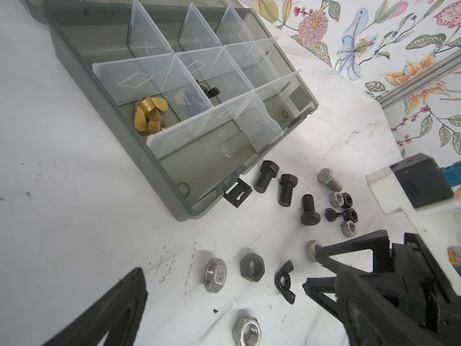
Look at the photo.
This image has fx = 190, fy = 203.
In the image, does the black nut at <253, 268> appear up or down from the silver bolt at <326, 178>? down
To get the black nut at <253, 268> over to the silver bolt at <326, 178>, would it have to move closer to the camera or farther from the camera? farther
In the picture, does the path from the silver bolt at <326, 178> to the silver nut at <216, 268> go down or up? down
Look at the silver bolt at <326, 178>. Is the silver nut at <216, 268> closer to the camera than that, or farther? closer
